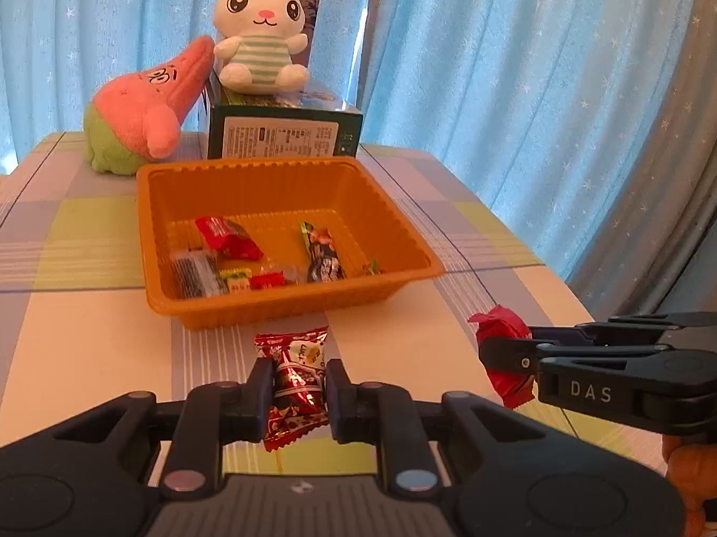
If a depth cutoff kept only the closer of the shiny patterned red candy wrapper seen at (298, 411) and the red snack packet seen at (224, 236), would the shiny patterned red candy wrapper seen at (298, 411) be cut out?
No.
Which of the shiny patterned red candy wrapper seen at (298, 411) or the red snack packet seen at (224, 236) would a ball rolled straight from the camera at constant speed hit first, if aimed at each in turn?
The shiny patterned red candy wrapper.
If a camera's view just spans the red snack packet seen at (224, 236), would the orange plastic tray seen at (274, 195) at that same distance fit inside it too?
No.
Which way must the camera pan, left or right, for the red snack packet seen at (224, 236) to arrive at the middle of the frame?
Left.
If y coordinates were measured upward from the bottom edge of the photo, which of the shiny patterned red candy wrapper seen at (298, 411) or the striped bunny plush seen at (259, 21) would have the larger y?
The striped bunny plush.
